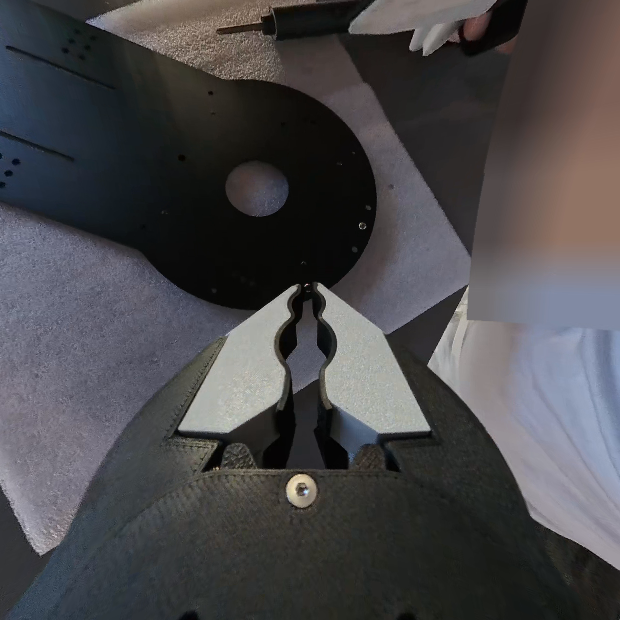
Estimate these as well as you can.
* **spatial distance the surface at 573,537 to the surface at 581,587:** 1826 millimeters
* **range to the surface at 573,537:** 259 millimeters
* **the surface at 69,361 depth value:** 145 millimeters
* **the surface at 612,377 depth estimate:** 162 millimeters
* **the surface at 581,587 distance to camera:** 1256 millimeters
* **the surface at 373,211 range from camera:** 177 millimeters
